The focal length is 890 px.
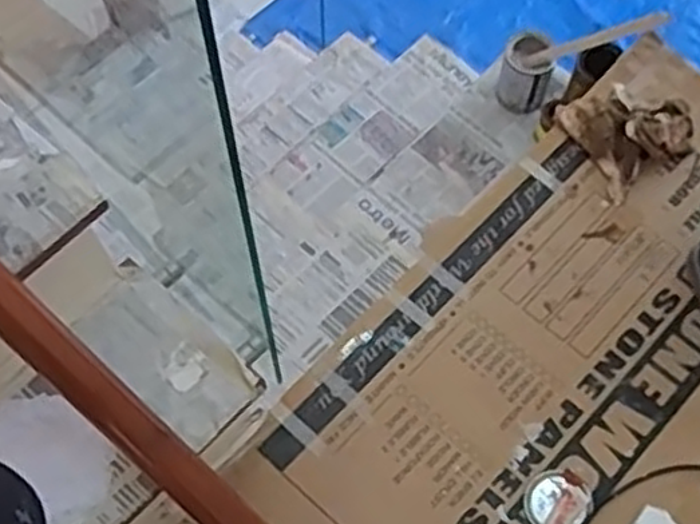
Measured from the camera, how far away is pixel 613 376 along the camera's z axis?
1.43 metres

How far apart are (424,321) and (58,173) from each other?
2.070 ft

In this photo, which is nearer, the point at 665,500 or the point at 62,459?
the point at 62,459

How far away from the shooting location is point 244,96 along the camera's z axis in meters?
2.70

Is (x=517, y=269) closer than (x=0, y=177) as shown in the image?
No

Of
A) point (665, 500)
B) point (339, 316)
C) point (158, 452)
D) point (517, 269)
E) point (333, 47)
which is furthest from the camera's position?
point (333, 47)

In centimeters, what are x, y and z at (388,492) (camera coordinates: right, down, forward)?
(6.0, 35.5, 134.1)

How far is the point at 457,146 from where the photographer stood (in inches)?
75.80

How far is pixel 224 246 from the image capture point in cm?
200.7

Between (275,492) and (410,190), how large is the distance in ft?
2.46

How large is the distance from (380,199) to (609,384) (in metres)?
0.64

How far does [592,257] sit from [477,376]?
308mm

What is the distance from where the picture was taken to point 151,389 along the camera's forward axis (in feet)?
4.02

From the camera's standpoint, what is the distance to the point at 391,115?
86.38 inches

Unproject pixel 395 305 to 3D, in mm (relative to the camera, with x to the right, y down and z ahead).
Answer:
(77, 74, 1493)

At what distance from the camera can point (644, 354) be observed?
1.44 metres

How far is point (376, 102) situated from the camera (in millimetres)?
2226

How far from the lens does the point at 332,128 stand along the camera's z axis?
216.4cm

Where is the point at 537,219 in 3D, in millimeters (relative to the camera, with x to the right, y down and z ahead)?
(331, -73, 1578)

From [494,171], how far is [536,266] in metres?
0.41

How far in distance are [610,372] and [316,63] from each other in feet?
4.74

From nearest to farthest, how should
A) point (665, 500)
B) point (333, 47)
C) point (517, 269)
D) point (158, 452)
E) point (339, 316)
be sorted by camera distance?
point (158, 452), point (665, 500), point (517, 269), point (339, 316), point (333, 47)
